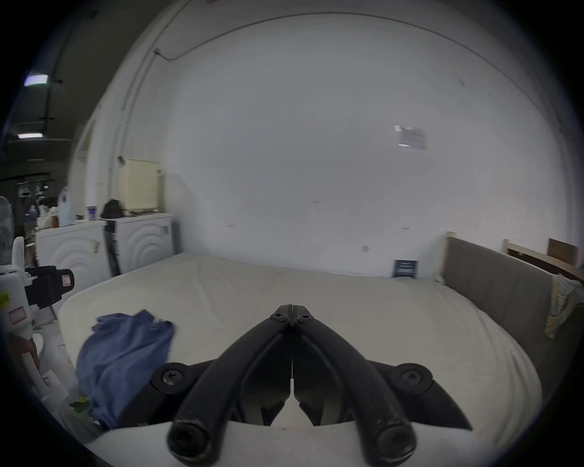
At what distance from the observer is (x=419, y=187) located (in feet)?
3.027

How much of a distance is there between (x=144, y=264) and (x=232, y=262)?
0.744 m

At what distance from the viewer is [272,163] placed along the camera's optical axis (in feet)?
3.747

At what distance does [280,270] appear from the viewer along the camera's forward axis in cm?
110.2

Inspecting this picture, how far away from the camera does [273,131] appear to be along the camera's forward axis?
1105 mm

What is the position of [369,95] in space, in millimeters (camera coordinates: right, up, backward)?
(554, 988, -896)

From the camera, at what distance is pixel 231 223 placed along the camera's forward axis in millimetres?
1286

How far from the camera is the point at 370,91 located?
0.885 m

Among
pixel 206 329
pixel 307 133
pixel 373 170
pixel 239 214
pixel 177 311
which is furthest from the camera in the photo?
pixel 239 214

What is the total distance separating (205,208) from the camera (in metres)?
1.332

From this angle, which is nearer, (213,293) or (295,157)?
(213,293)

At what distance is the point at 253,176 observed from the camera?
119.0 centimetres

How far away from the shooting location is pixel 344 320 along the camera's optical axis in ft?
1.929

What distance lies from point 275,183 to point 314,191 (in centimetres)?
28.1

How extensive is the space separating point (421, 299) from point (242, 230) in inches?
48.50

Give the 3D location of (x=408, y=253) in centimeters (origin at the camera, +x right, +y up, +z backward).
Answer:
(79.3, -13.5, -99.6)

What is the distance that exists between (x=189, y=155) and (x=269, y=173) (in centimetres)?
85.5

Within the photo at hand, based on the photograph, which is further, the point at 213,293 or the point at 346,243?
the point at 346,243

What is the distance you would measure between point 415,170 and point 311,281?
100.0 cm

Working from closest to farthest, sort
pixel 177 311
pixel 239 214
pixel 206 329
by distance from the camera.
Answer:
pixel 206 329, pixel 177 311, pixel 239 214

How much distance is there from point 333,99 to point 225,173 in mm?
986

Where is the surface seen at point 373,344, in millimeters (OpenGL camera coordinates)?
(262, -357, -445)

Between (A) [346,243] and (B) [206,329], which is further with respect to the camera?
(A) [346,243]
